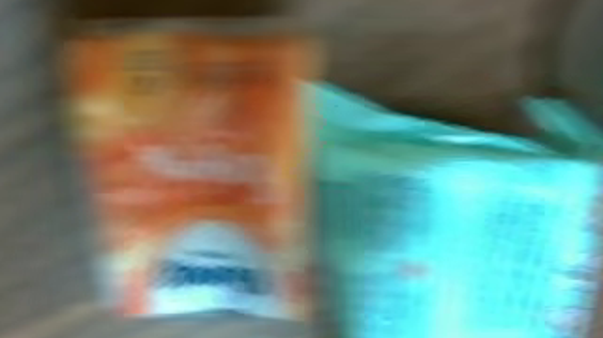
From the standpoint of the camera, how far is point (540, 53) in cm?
17.7

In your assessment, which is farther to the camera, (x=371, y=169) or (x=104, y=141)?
(x=371, y=169)

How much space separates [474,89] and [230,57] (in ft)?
0.268

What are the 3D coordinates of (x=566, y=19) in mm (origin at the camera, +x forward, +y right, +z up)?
(172, 71, 40)

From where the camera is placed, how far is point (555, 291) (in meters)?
0.174

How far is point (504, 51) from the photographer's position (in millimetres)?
175

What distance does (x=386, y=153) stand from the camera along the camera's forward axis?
0.499ft

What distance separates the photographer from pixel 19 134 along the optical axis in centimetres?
15.2

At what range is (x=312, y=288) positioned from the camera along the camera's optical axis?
0.637 feet

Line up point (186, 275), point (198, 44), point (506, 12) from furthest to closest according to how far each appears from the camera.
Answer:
point (506, 12) → point (186, 275) → point (198, 44)

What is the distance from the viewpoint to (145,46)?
12.2cm

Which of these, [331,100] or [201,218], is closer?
[201,218]

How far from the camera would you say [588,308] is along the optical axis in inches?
8.80

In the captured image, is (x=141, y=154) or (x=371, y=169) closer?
(x=141, y=154)

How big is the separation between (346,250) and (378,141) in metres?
0.033

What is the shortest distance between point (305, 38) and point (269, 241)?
0.178ft

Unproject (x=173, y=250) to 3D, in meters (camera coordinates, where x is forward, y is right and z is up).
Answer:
(0.143, -0.031, -0.019)

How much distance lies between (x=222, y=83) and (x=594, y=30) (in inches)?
3.76

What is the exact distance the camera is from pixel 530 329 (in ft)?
0.592

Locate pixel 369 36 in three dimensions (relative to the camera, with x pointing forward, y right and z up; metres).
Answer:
(0.164, 0.017, 0.035)

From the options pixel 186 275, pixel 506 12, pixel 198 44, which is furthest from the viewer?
pixel 506 12

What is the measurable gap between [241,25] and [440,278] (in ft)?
0.279

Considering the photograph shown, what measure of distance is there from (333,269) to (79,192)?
0.246 ft
